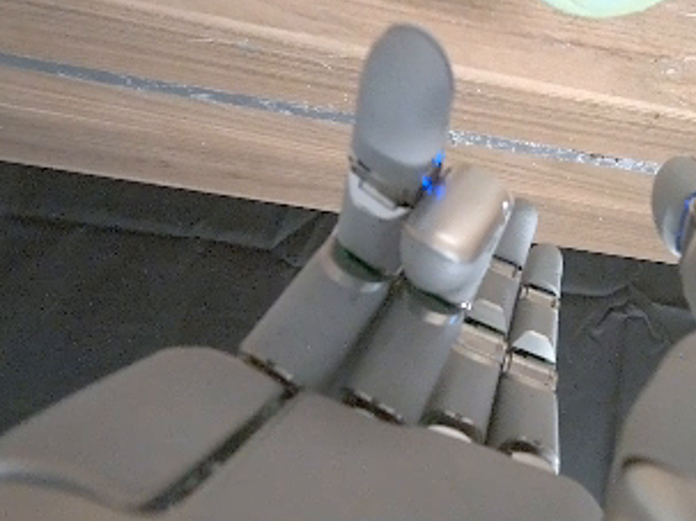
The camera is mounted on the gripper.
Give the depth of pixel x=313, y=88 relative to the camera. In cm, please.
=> 33.7
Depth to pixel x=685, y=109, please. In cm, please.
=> 24.7
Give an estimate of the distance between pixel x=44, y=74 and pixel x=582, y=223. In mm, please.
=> 425
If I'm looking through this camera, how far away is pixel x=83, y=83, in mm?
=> 414
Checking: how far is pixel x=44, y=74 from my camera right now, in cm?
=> 41.3
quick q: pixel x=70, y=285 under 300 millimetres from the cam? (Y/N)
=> N.
